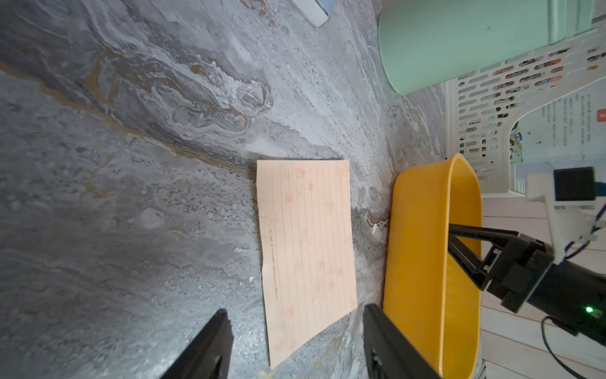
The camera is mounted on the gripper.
Along the line the hand is pointing, how far ahead of the fingertips does the thin rectangular stationery paper at x=310, y=296 lie?
A. 6 centimeters
B. 11 centimeters
C. 3 centimeters
=> A
What distance along the pointing axis separates the jaws from the yellow tub at x=432, y=296?
A. 21 centimeters
B. 8 centimeters
C. 13 centimeters
=> B
is the thin rectangular stationery paper at x=310, y=296 left of the jaws
A. Yes
B. No
=> B
Exercise: find the lateral displacement from the fingertips to the yellow tub at x=432, y=296.
A. 13 centimeters to the right
B. 13 centimeters to the left
=> A
